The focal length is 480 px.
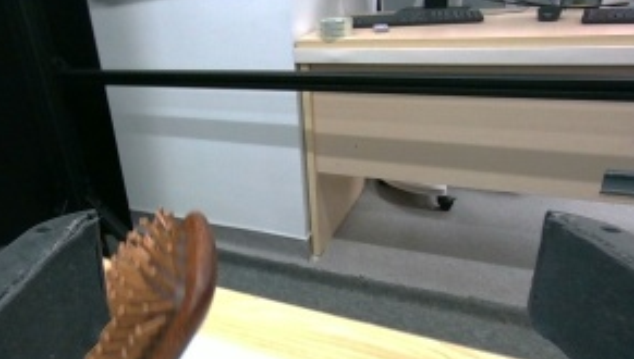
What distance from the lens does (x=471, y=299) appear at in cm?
145.3

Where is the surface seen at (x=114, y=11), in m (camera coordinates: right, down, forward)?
(-0.667, -0.552, 1.520)

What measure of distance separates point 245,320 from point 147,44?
1.286 meters

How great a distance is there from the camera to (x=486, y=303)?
1.432 meters

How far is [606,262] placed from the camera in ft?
0.266

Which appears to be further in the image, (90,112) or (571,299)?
(90,112)

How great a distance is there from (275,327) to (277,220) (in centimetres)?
117.4

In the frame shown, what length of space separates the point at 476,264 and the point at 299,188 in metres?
0.637

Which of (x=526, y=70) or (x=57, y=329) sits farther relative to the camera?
(x=526, y=70)

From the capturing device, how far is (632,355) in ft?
0.251

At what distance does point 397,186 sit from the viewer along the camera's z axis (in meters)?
2.007

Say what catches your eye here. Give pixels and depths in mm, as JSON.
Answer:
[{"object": "brush", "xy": [144, 331], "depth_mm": 183}]

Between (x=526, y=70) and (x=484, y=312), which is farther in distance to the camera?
(x=484, y=312)

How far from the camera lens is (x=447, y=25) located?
4.652 ft

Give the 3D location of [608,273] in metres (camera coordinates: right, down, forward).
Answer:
(0.047, 0.015, 0.080)

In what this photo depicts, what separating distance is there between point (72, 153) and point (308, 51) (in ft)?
2.677

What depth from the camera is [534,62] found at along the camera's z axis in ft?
3.733

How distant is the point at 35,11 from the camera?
1300mm
